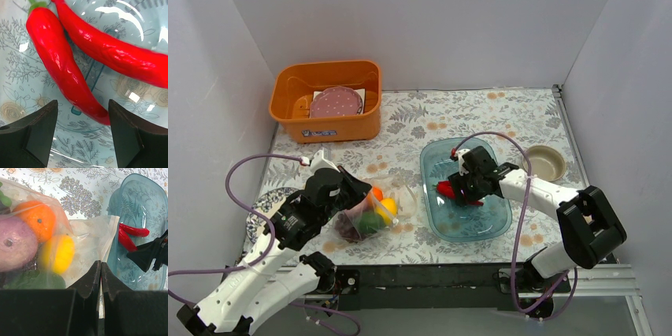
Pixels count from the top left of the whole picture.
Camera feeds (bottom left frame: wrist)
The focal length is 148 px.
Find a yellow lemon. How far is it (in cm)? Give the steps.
Pixel: (58, 253)
Edges: (51, 272), (63, 234)
Size in pixels = √((63 - 51)² + (272 - 234)²) = 40 px
Actual size ≈ 7.6 cm
Depth = focal length × actual size / size in pixels = 148 × 7.6 / 40 = 28.1 cm
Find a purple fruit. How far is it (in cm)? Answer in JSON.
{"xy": [7, 244], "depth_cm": 19.6}
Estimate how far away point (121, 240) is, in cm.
42.0
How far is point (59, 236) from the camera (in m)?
0.278
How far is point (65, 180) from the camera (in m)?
0.338
